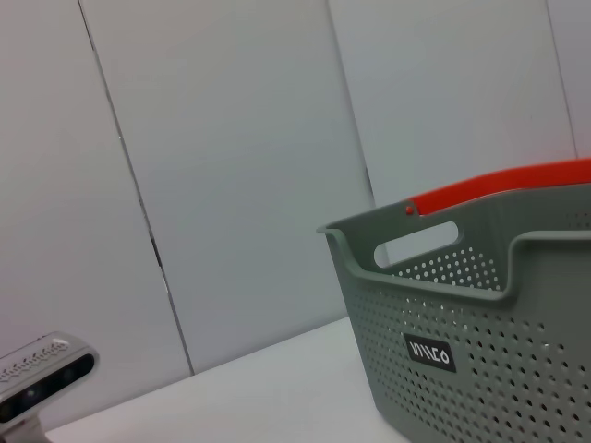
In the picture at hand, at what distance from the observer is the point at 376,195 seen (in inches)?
37.54

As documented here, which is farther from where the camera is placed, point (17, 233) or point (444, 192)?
point (17, 233)

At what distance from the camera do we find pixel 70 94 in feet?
2.637

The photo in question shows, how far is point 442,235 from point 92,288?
52.6 centimetres

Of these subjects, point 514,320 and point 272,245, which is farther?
point 272,245

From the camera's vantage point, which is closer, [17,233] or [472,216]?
[472,216]

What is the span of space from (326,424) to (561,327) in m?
0.342

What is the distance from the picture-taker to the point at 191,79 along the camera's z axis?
857mm

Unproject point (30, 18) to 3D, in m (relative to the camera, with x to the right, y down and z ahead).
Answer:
(-0.375, -0.285, 0.781)

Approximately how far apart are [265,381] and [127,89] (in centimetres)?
46.4

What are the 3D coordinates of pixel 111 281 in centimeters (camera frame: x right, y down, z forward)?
(-27.8, 8.3, 82.5)

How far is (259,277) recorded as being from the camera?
2.942ft

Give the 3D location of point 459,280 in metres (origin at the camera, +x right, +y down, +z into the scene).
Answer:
(0.178, 0.063, 0.631)

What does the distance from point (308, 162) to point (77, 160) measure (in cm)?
35.3

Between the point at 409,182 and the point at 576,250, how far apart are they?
59.4 centimetres

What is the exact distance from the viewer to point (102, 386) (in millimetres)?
818

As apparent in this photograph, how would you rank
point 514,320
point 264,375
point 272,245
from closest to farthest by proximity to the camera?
point 514,320, point 264,375, point 272,245

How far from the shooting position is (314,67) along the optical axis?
92.1 centimetres

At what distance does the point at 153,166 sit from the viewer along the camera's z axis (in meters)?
0.843

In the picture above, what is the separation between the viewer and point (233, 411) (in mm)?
677

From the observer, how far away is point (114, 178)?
2.708ft

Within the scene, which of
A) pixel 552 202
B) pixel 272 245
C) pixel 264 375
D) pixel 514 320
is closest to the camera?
pixel 514 320

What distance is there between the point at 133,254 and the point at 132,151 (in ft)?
0.500
